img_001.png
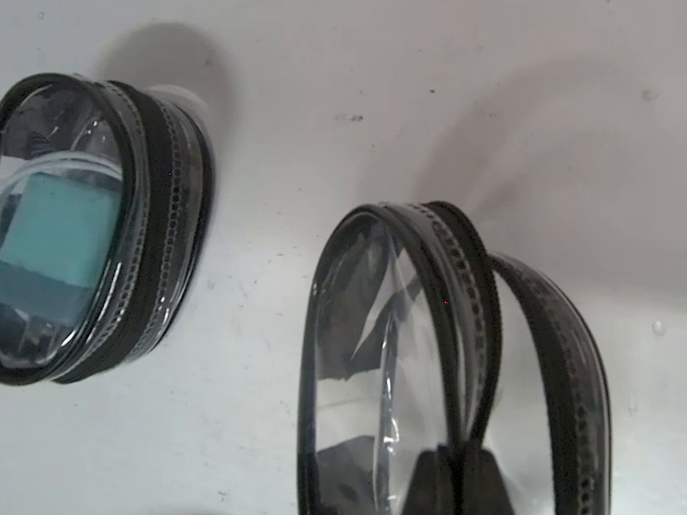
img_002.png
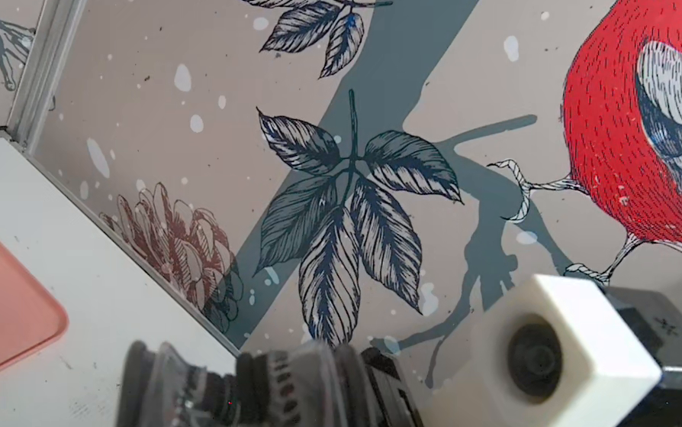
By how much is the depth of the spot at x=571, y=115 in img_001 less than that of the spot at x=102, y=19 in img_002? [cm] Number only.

59.7

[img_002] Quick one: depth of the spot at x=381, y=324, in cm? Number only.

72.7

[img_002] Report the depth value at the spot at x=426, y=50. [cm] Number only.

65.2

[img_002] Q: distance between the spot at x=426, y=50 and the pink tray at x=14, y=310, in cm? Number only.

54.6

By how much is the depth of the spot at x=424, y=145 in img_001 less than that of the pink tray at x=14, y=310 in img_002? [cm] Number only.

33.0

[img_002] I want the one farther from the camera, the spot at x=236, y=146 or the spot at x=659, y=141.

spot at x=236, y=146

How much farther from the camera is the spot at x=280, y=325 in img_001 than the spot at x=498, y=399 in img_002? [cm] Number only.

6.4

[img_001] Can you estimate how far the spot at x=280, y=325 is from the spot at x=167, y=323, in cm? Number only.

4.7

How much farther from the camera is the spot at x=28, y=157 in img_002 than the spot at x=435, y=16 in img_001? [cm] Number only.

64.2

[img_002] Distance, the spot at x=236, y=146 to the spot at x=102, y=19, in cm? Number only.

27.7

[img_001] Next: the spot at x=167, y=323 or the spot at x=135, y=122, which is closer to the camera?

spot at x=135, y=122

